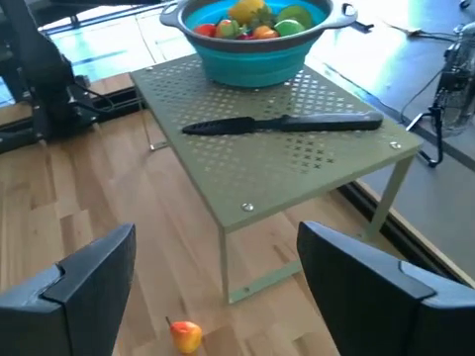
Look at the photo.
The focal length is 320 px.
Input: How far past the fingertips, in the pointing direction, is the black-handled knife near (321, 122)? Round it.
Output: 25 cm.
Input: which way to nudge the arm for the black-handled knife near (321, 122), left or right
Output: Right.
